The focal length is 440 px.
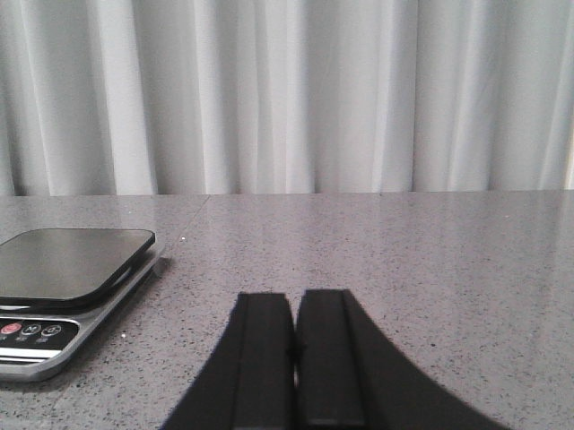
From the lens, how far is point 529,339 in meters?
0.325

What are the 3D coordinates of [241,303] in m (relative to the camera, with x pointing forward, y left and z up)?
(0.099, 0.010, -0.022)

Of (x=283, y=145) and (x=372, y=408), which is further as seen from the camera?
(x=283, y=145)

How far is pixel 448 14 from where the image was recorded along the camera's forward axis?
0.656 m

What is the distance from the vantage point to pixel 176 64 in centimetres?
71.2

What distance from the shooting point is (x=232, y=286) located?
0.413m

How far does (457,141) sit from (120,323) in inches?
22.29

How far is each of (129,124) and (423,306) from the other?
54.9 centimetres

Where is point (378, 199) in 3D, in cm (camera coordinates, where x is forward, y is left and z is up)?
(68.2, -14.5, 0.8)

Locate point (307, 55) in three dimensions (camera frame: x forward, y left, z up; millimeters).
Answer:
(676, -35, 227)

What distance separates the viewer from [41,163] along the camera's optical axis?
2.456 ft

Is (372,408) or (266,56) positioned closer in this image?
(372,408)

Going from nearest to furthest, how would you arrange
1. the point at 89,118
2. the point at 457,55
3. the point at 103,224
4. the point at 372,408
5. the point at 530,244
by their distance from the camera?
the point at 372,408 → the point at 530,244 → the point at 103,224 → the point at 457,55 → the point at 89,118

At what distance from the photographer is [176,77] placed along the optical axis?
2.359 feet

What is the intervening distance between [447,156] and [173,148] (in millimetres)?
455

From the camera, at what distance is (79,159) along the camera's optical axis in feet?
2.475

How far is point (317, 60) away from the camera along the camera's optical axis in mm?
685

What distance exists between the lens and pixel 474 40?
65.2cm

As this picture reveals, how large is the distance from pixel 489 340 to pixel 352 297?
0.892ft

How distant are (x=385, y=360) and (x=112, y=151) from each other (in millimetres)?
735

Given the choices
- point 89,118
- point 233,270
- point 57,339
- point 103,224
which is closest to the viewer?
point 57,339

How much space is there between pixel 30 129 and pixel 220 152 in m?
0.311

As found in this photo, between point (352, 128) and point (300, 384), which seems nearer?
point (300, 384)
